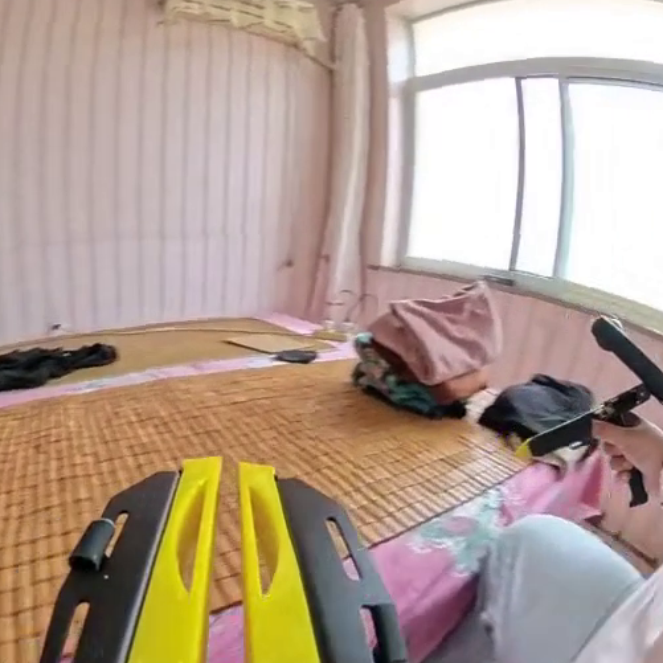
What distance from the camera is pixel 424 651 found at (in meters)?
0.447

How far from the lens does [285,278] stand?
2.741 m

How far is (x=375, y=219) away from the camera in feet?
8.637

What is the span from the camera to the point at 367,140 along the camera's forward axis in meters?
2.617

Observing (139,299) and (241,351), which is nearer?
(241,351)

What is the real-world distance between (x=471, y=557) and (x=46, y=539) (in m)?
0.702

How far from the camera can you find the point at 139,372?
119.4 centimetres

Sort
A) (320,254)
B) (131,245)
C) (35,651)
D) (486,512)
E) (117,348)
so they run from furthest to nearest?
1. (320,254)
2. (131,245)
3. (117,348)
4. (486,512)
5. (35,651)

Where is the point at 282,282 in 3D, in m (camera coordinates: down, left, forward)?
(-0.355, 0.338, 2.731)

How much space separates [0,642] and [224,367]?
114.9cm

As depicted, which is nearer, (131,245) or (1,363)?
(1,363)

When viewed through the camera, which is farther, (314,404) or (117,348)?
(117,348)

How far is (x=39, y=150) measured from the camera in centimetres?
158.6

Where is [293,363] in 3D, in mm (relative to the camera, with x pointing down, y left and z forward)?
(122, 147, 1459)

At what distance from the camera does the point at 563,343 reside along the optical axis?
1.781 m

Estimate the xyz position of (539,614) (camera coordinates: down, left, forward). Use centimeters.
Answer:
(30.0, -27.6, 33.5)

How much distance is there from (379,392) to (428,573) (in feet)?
2.496

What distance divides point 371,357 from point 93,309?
1676mm

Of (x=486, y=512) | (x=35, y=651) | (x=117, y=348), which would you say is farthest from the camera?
(x=117, y=348)

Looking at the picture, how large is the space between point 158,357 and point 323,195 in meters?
1.910

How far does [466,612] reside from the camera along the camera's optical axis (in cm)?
50.5

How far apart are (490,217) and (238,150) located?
156.9 centimetres

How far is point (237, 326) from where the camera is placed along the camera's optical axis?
2.086 m
